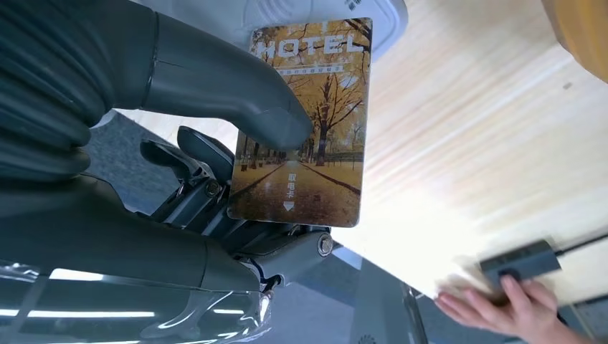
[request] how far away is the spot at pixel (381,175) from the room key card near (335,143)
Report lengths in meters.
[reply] ~0.128 meters
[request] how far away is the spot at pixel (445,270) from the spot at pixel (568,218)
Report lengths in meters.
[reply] ~0.123 meters
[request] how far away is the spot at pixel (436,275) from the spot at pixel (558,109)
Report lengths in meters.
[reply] ~0.209 meters
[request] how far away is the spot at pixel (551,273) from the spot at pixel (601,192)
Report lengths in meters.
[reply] ~0.128 meters
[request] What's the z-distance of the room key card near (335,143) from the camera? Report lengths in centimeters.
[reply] ~12.2 centimeters
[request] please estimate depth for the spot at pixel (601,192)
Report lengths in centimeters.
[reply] ~26.4 centimeters
